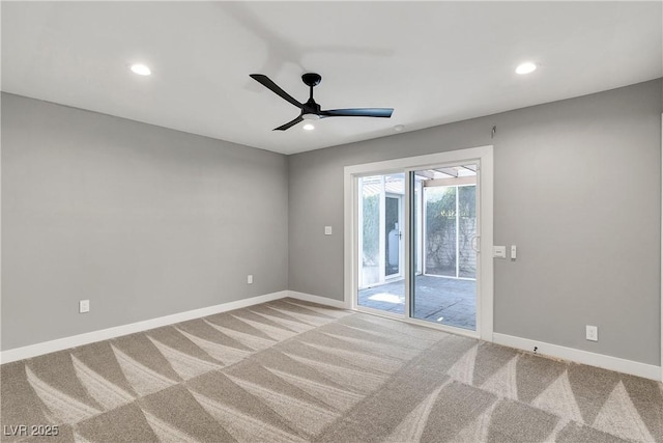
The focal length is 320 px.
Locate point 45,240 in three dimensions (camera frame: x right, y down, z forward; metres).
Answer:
(-2.91, 0.19, 3.21)

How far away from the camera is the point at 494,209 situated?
140 inches

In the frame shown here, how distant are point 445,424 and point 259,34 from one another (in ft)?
9.41

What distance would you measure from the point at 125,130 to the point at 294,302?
11.1 ft

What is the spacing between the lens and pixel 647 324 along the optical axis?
2729 millimetres

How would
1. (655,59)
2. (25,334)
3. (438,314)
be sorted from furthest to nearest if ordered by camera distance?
1. (438,314)
2. (25,334)
3. (655,59)

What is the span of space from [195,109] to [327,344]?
2961 millimetres

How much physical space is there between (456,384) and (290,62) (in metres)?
2.92

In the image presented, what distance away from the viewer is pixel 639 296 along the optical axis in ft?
9.09

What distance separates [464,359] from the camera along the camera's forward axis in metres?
3.11

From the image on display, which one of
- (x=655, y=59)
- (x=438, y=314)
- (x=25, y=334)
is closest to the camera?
(x=655, y=59)

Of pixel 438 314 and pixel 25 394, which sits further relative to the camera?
pixel 438 314

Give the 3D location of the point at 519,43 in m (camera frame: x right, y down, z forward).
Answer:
(1.30, -1.24, 2.19)

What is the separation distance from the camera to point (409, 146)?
427cm

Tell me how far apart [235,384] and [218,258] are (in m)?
2.39

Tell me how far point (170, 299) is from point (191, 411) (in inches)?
88.7

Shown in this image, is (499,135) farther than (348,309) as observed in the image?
No

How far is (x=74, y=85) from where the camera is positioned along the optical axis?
113 inches

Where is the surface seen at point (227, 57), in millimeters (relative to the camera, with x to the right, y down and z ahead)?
(-787, -1237, 2389)

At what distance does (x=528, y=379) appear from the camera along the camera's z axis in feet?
8.86

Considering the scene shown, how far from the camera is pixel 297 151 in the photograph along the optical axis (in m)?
5.48

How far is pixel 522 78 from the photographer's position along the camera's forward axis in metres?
2.72
